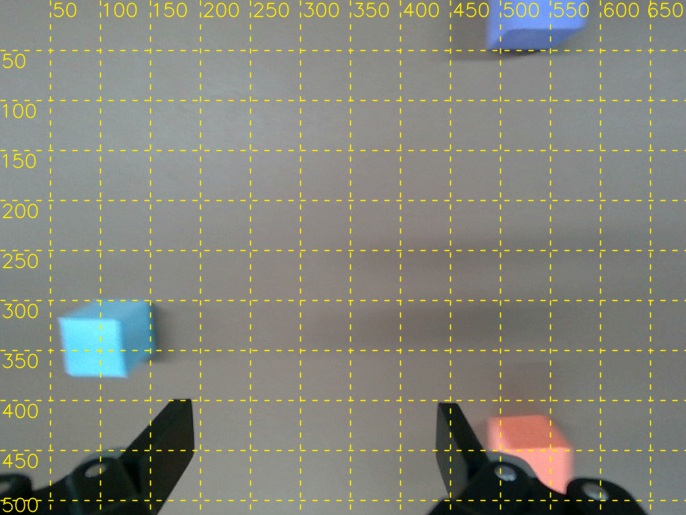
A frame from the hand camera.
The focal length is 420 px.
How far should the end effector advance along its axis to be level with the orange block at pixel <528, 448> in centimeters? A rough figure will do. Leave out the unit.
24
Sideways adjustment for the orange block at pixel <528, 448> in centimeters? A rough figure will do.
right by 20
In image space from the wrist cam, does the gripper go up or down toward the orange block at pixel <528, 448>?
down
